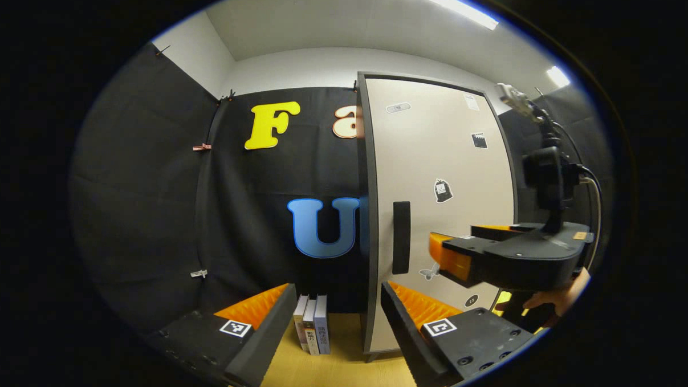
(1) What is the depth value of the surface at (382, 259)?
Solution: ~0.316 m.
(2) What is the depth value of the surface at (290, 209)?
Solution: ~0.776 m.
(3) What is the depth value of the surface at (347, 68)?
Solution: ~0.947 m.
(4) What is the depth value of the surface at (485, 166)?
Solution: ~0.328 m.
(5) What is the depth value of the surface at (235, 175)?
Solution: ~0.779 m.
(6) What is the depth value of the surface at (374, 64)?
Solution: ~0.950 m.
